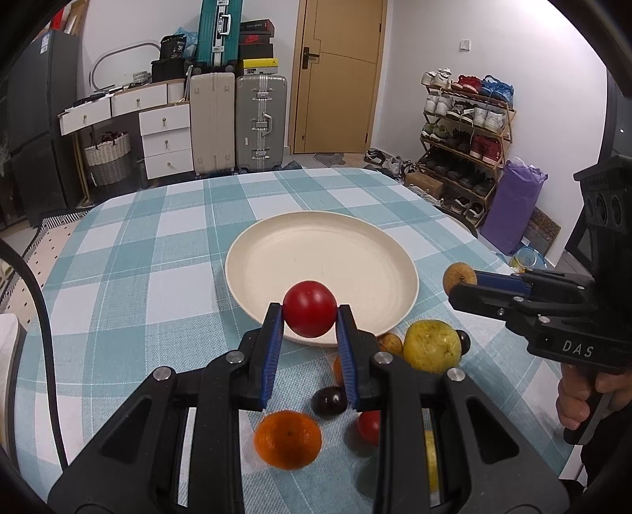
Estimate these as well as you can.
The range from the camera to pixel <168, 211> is 0.404 metres.
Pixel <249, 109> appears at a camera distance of 1.869 metres.
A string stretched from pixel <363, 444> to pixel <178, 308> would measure 0.230 metres.
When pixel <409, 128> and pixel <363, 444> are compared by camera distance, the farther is pixel <409, 128>.
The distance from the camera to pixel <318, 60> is 2.426 metres.
